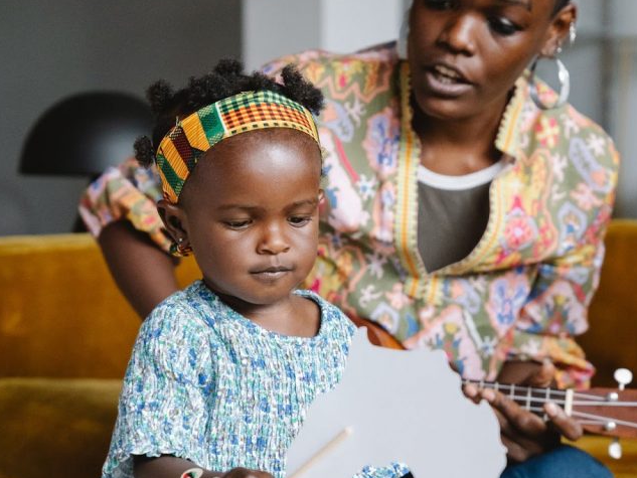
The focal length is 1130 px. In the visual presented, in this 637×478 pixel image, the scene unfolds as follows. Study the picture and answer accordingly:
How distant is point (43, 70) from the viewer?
636cm

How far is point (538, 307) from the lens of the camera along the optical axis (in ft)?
5.54

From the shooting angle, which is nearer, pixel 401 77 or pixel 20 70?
pixel 401 77

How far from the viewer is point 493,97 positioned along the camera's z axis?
156 cm

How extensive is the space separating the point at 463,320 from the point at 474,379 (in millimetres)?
107

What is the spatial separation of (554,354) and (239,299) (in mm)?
688

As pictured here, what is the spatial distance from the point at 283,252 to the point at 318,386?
0.50 feet

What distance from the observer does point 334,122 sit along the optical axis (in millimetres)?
1664

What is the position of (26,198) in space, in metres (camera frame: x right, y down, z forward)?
(-1.65, -0.23, 6.47)

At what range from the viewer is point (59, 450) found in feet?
6.60

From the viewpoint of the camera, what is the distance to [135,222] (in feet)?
5.26

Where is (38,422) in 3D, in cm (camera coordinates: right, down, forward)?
(-51, 33, 208)

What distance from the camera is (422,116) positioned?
1.67 metres

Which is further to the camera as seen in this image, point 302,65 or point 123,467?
point 302,65

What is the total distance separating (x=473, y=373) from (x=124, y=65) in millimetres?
4460

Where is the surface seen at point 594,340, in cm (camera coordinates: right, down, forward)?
(56, 21, 228)

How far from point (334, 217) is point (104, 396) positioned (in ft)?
2.45

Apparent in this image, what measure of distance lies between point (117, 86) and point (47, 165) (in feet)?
9.14

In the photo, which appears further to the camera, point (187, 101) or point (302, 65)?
point (302, 65)

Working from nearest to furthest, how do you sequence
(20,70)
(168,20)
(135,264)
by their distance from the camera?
1. (135,264)
2. (168,20)
3. (20,70)

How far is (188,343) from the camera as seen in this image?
1.10 meters

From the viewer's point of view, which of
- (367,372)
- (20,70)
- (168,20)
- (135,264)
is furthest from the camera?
(20,70)

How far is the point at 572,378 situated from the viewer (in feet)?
5.53
